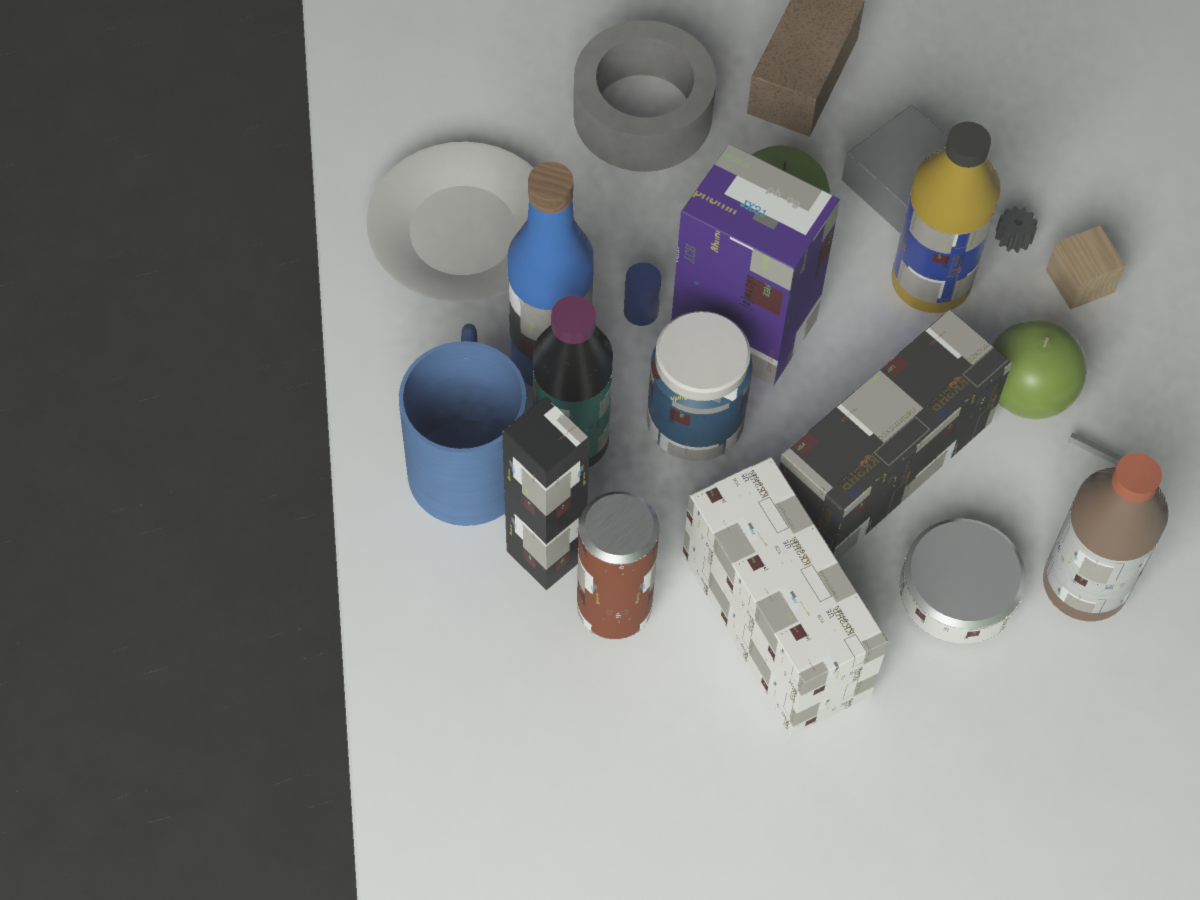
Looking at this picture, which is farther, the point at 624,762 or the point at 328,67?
the point at 328,67

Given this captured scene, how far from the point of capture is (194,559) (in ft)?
8.36

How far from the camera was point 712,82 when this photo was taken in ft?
5.97

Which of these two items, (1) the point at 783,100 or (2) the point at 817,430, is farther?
(1) the point at 783,100

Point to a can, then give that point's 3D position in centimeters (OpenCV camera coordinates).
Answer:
(616, 564), at (1.1, 7.5, 153.9)

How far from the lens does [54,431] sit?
8.588 ft

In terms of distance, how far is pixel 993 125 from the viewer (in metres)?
1.86

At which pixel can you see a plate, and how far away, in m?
(450, 220), 1.809 m

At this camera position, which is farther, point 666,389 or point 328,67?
point 328,67

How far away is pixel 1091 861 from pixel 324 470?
122.5 centimetres

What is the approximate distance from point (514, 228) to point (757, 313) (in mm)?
231

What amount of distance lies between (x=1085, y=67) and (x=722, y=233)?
441 millimetres

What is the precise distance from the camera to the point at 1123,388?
1756 millimetres

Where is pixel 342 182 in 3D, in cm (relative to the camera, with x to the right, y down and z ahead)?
(-20.0, -20.8, 182.8)

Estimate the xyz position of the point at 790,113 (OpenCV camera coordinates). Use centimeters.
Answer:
(14.9, -26.3, 184.1)

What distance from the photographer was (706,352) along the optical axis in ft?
5.39

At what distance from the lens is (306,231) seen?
274.6 centimetres

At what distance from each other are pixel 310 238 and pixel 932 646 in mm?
1286

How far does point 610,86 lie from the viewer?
1876 millimetres
